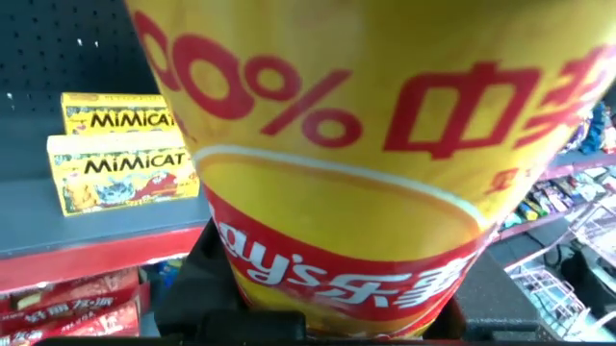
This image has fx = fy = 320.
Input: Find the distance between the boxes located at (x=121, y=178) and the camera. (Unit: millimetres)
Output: 407 mm or so.
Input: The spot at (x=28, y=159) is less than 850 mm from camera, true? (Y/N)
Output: Y
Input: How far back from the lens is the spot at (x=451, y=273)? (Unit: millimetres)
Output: Somewhere near 61 mm.
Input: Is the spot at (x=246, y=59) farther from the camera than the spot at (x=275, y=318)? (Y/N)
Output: N
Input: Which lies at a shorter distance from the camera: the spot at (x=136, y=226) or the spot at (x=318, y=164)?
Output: The spot at (x=318, y=164), it seems.
